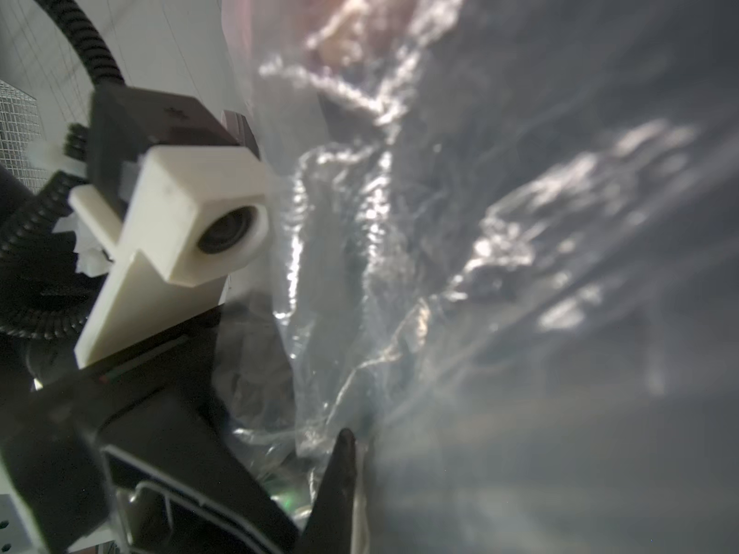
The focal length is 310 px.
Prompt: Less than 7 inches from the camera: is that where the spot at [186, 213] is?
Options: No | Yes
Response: Yes

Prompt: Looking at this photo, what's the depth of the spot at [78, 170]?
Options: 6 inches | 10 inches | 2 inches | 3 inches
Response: 3 inches

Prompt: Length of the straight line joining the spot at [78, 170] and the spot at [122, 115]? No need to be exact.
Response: 1 inch

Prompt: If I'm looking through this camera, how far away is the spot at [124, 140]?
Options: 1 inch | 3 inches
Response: 3 inches

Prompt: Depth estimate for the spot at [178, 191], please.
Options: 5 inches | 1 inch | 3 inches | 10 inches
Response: 3 inches

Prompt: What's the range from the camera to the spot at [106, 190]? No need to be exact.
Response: 3 inches

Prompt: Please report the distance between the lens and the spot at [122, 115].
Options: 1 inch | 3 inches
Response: 3 inches

